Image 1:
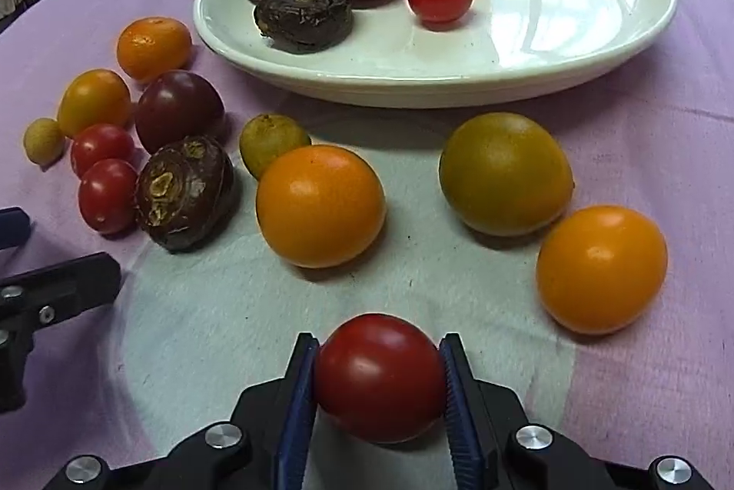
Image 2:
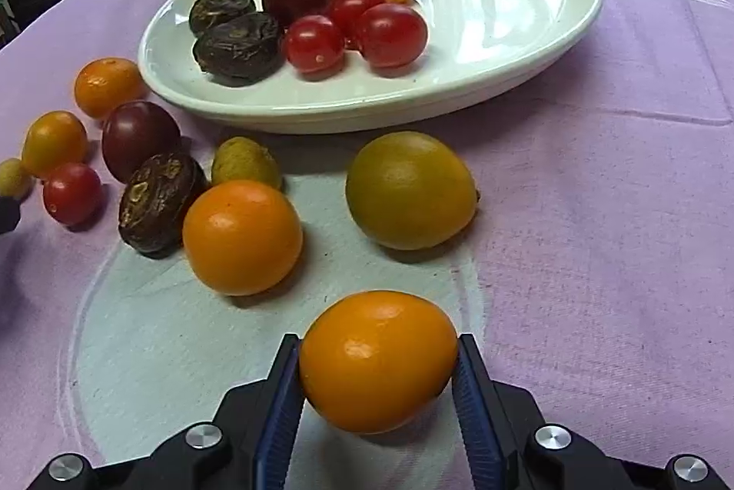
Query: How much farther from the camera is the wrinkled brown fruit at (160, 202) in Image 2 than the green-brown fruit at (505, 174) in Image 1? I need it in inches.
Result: 1.3 inches.
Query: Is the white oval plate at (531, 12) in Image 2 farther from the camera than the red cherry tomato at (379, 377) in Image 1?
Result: Yep.
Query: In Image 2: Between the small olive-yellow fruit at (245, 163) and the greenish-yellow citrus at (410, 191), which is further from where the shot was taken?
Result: The small olive-yellow fruit.
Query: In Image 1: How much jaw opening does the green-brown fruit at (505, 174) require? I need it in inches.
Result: Around 1.5 inches.
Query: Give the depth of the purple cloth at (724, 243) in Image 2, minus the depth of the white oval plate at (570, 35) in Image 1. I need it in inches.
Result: -2.4 inches.
